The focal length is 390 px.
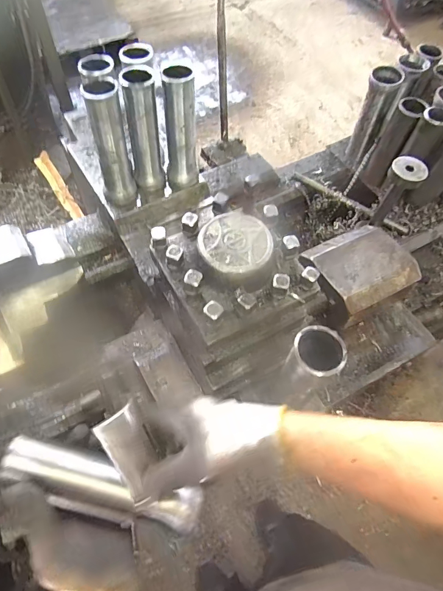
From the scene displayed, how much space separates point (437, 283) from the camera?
2.673 ft

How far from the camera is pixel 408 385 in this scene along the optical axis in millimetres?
1493

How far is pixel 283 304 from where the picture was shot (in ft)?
1.455

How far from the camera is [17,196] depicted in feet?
5.442

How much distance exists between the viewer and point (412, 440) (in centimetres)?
33.2

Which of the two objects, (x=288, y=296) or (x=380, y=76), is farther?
(x=380, y=76)

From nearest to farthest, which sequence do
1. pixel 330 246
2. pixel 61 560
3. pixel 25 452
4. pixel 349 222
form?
pixel 61 560 → pixel 25 452 → pixel 330 246 → pixel 349 222

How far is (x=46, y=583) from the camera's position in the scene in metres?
0.314

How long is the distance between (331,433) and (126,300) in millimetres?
502

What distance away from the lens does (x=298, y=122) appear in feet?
7.252

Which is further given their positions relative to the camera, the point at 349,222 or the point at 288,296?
the point at 349,222

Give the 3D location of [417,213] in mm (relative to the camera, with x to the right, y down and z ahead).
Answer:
(378, -161, 774)

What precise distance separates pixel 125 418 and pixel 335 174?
69.7 cm

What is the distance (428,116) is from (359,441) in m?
0.573

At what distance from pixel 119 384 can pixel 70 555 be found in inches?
9.85

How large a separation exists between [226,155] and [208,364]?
51.2 centimetres

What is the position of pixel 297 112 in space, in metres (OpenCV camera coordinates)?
(0.428, -1.060, 2.245)

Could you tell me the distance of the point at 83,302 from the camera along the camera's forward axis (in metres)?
0.707

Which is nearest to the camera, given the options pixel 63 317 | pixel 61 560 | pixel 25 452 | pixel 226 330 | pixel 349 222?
pixel 61 560

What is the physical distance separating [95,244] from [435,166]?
63.1 cm

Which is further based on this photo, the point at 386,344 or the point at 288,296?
the point at 386,344

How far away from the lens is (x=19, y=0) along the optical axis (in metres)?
1.692

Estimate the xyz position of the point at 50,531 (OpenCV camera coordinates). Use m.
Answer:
(-0.146, 0.200, 0.322)
